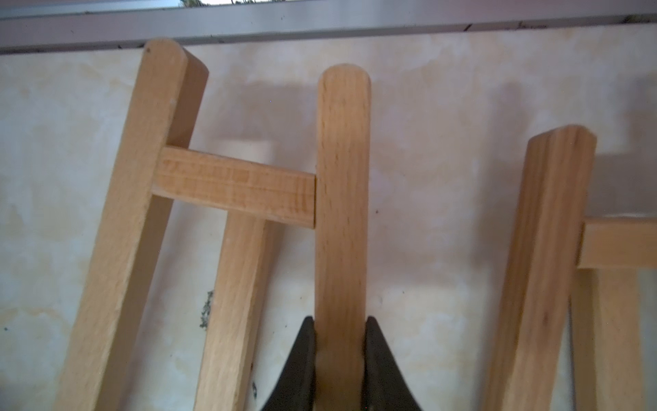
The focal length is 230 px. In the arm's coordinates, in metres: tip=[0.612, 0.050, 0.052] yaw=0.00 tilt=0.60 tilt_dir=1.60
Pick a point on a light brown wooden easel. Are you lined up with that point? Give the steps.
Light brown wooden easel: at (160, 173)
Going straight down, the gripper lands at: (332, 333)
Gap right in the image ≈ -0.069 m
Gap up in the image ≈ 0.060 m
Image right, in the arm's axes = (cos(yaw), sin(yaw)) = (cos(0.00), sin(0.00)) = (1.000, 0.000)
Image up, in the arm's axes = (-sin(yaw), cos(yaw)) = (0.000, 1.000)
Move = gap right * image right + gap up * image up = -0.069 * (1.000, 0.000) + 0.060 * (0.000, 1.000) = (-0.069, 0.060) m
Goal = tip + move = (0.612, 0.050) + (-0.069, 0.060) = (0.543, 0.110) m
Distance to move = sqrt((-0.069)^2 + 0.060^2) = 0.091 m
Lined up (within 0.02 m)? 0.091 >= 0.02, so no
